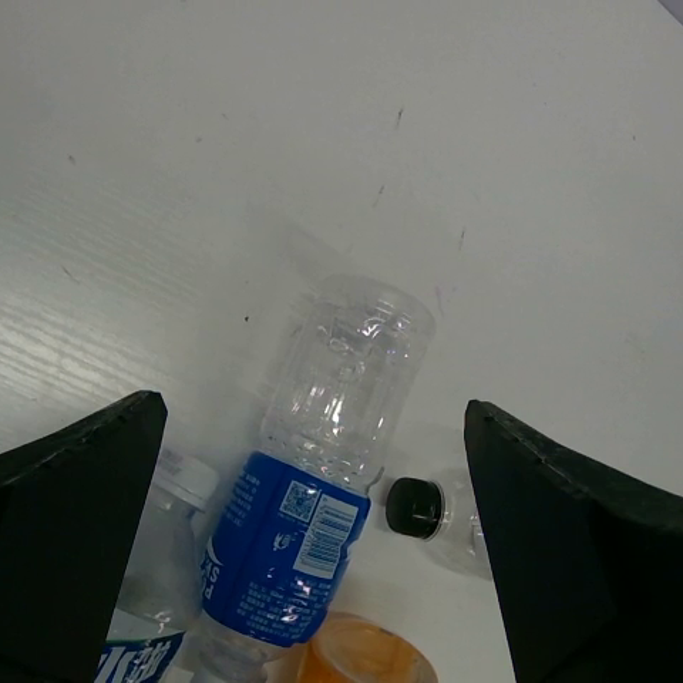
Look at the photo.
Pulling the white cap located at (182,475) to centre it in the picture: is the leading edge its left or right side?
right

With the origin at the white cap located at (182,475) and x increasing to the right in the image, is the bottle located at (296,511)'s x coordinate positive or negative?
positive

